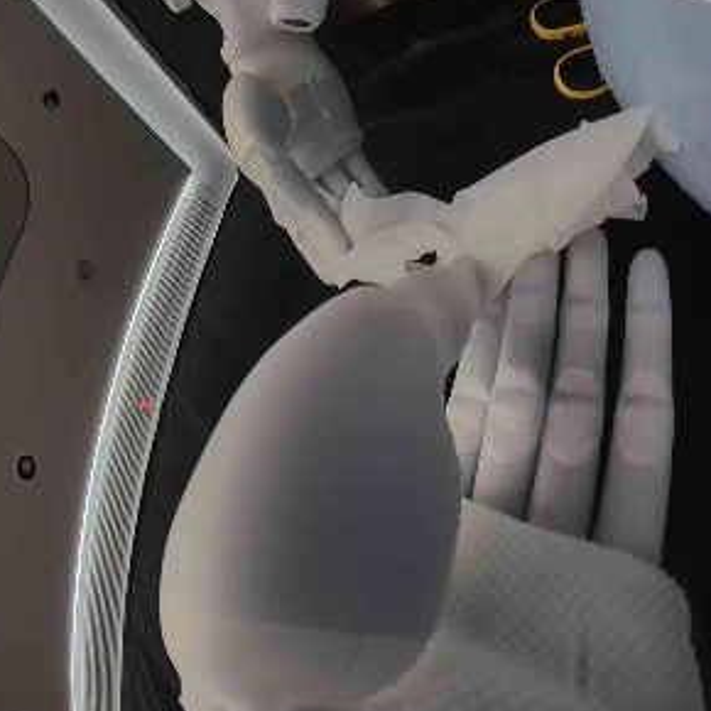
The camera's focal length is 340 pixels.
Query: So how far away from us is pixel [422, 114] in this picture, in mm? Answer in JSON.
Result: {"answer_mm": 897}
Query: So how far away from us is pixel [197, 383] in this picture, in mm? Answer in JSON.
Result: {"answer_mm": 1150}
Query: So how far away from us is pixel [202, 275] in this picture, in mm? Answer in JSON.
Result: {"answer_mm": 1397}
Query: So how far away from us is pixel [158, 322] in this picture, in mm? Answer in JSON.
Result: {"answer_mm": 1248}
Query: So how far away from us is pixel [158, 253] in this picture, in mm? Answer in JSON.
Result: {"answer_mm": 1238}
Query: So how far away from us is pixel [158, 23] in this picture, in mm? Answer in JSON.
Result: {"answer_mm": 1009}
